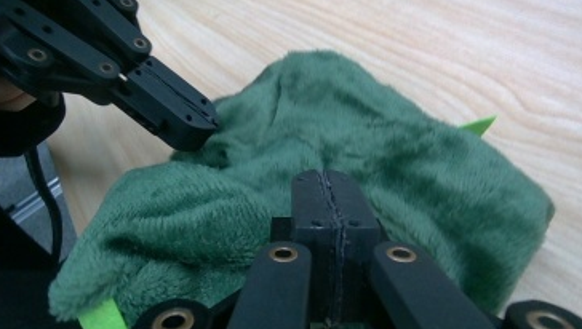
**Question:** The bright green tag at x=104, y=323 — depth? I need it in cm.
**Answer:** Around 9.4 centimetres

**Question:** Point x=119, y=118 — depth? I need it in cm.
**Answer:** Around 29.8 centimetres

**Question:** Point x=269, y=98 — depth? I need it in cm.
**Answer:** Around 18.4 centimetres

**Question:** Point x=112, y=262 — depth? I need it in cm.
**Answer:** Around 9.8 centimetres

